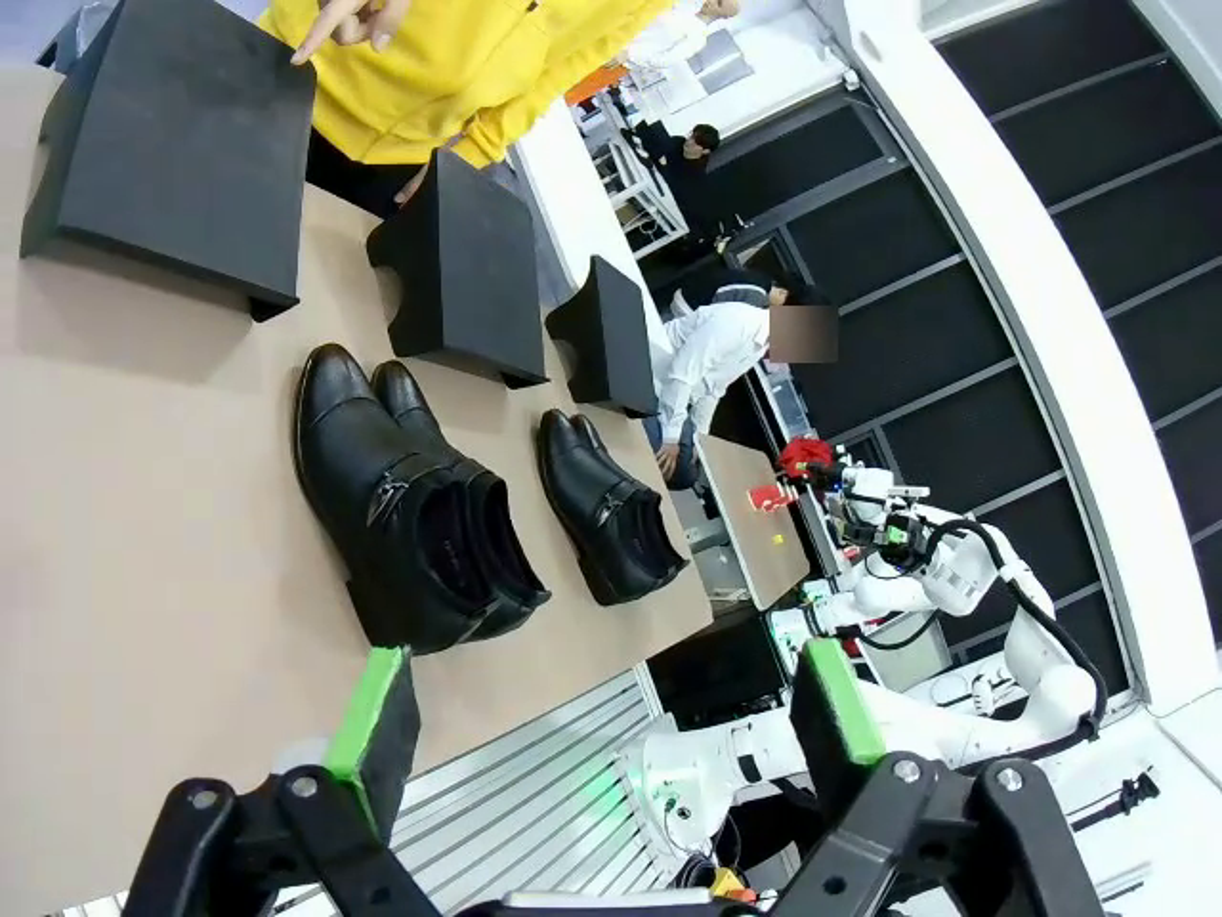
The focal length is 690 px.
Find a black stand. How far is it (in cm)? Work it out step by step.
Position in the image: (600, 323)
Opposite edges: (588, 275), (608, 405)
Span in pixels = sqrt((608 - 588)^2 + (405 - 275)^2) = 132 px
Actual span: about 21.5 cm
Depth = focal length * actual span / span in pixels = 690 * 21.5 / 132 = 112.4 cm
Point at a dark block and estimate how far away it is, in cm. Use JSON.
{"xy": [461, 243], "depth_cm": 71.6}
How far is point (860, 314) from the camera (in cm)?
458.0
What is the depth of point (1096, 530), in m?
3.633
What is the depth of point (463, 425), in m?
0.762
